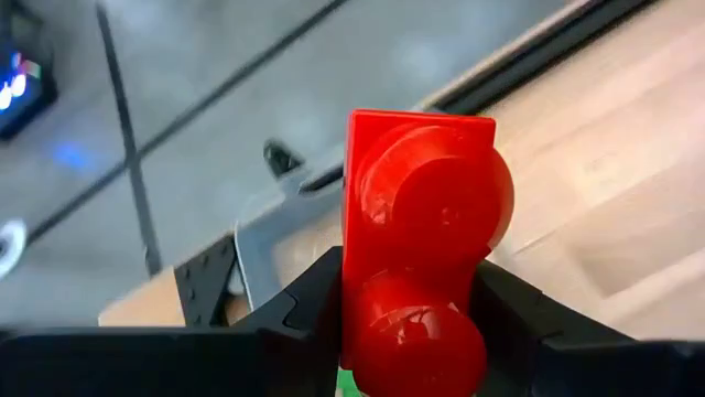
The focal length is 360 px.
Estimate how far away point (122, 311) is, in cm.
34.1
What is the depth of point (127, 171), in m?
1.806
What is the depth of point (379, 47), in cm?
147.8
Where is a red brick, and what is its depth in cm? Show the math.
Location: (418, 266)
Edges: (344, 252), (485, 257)
Size in pixels = sqrt((485 - 344)^2 + (257 - 252)^2) = 141 px
Physical size ≈ 3.0 cm
Distance = focal length * physical size / size in pixels = 360 * 3.0 / 141 = 7.7 cm
